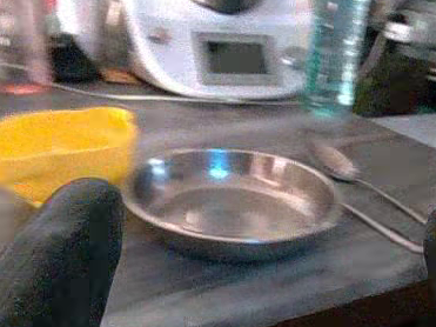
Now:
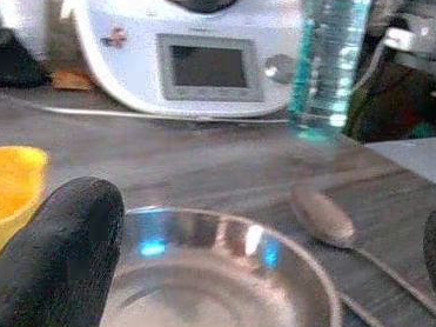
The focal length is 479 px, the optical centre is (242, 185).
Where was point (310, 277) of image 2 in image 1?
[321, 187]
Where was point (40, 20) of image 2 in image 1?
[92, 27]
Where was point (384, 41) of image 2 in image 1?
[384, 33]
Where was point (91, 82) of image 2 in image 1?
[134, 76]
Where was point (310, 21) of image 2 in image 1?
[319, 18]
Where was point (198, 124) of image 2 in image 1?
[228, 105]
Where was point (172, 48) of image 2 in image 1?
[206, 43]
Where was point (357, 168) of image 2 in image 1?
[361, 134]
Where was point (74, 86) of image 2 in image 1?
[121, 80]
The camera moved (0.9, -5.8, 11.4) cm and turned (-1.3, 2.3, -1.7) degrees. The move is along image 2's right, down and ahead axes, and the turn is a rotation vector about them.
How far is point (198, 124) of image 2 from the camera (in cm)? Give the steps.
Match in image 1: (228, 105)
Lens distortion: small
Without the rotation = (228, 105) rotated by (1.3, -2.3, 1.7) degrees = (211, 93)
Parallax in y = 93 - 124 = -31 px
Pixels from centre = 93 - 185 = -92 px
Depth = (focal length × move down - pixels from centre × move ahead) / parallax = (479 × (-5.8) - (-92) × 11.4) / (-31) = (-2778.2 - (-1048.8)) / (-31) = -1729.4 / (-31) = 55.8 cm
